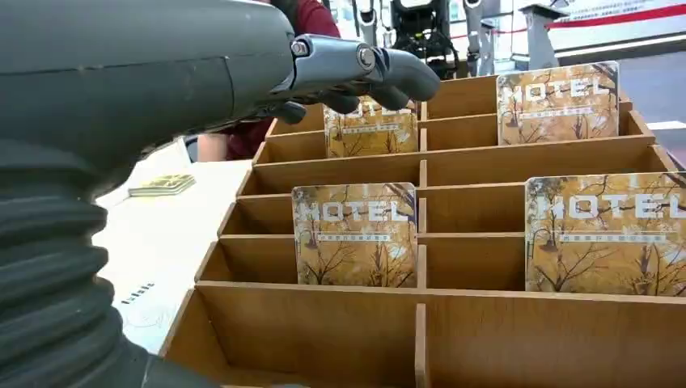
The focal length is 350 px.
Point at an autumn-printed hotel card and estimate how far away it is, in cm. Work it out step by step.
Position in the image: (353, 218)
Opposite edges: (294, 234), (415, 234)
Span in pixels = 415 - 294 = 121 px
Physical span ≈ 5.3 cm
Depth = focal length · physical span / span in pixels = 350 · 5.3 / 121 = 15.3 cm
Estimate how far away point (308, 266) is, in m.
0.15
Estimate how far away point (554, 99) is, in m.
0.16
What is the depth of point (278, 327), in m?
0.15
